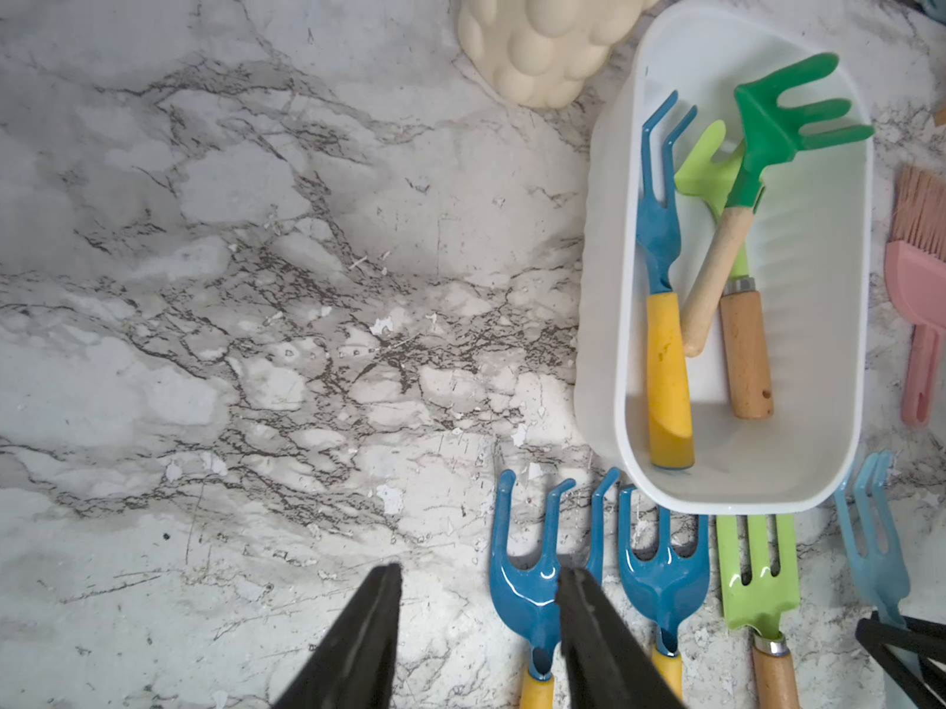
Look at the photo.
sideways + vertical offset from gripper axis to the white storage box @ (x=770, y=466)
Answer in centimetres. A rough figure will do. right by 18 centimetres, down by 8 centimetres
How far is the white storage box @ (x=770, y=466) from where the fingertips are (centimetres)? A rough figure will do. 23 centimetres
